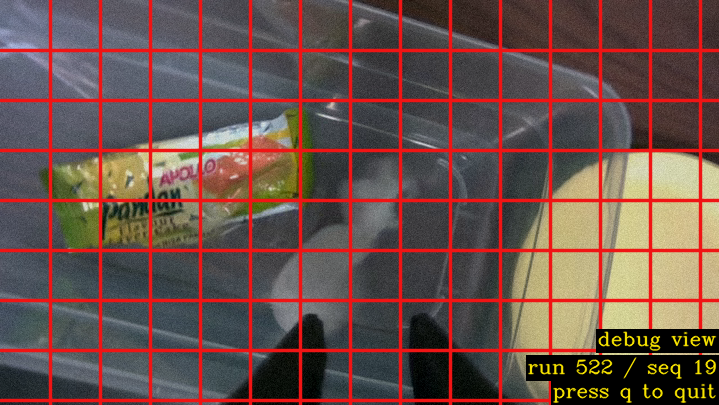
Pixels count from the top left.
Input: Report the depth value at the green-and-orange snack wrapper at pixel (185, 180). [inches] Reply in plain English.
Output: The estimated depth of the green-and-orange snack wrapper at pixel (185, 180) from the camera is 7.5 inches.
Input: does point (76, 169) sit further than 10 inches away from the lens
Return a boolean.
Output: False
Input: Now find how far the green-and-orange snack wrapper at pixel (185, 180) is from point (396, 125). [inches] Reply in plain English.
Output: Point (396, 125) and the green-and-orange snack wrapper at pixel (185, 180) are 4.8 inches apart.
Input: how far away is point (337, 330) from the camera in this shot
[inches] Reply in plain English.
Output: From the lens, point (337, 330) is about 8.2 inches away.
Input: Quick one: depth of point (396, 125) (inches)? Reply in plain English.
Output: Relative to the camera, point (396, 125) sits at a depth of 8.8 inches.
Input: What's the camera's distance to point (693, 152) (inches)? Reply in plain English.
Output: Seen from the camera, point (693, 152) lies at a depth of 9.6 inches.
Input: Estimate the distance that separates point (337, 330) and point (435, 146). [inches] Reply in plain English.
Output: The actual distance between point (337, 330) and point (435, 146) is close to 4.8 inches.
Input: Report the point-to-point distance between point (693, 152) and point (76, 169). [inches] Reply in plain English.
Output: The 3D distance between point (693, 152) and point (76, 169) comes to 14.8 inches.
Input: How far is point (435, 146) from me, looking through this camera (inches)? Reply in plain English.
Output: From the lens, point (435, 146) is about 8.8 inches away.
